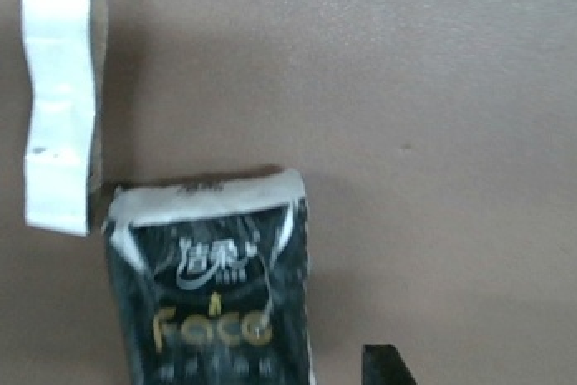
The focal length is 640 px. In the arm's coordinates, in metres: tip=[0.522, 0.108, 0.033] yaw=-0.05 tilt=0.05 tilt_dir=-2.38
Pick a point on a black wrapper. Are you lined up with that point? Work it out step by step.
Black wrapper: at (216, 307)
Where the gripper would land: (174, 355)
Error right in the image ≈ 0.010 m
Error up in the image ≈ 0.013 m
Image right, in the arm's axes = (cos(yaw), sin(yaw)) = (cos(-0.05), sin(-0.05)) = (0.999, -0.050)
Image up, in the arm's axes = (-sin(yaw), cos(yaw)) = (0.050, 0.999)
Move = error right · image right + error up · image up = 0.010 · (0.999, -0.050) + 0.013 · (0.050, 0.999) = (0.011, 0.012) m
New position = tip + move = (0.522, 0.108) + (0.011, 0.012) = (0.533, 0.120) m
Distance to move = √(0.011² + 0.012²) = 0.016 m
Lined up (within 0.02 m)? 0.016 < 0.02, so yes
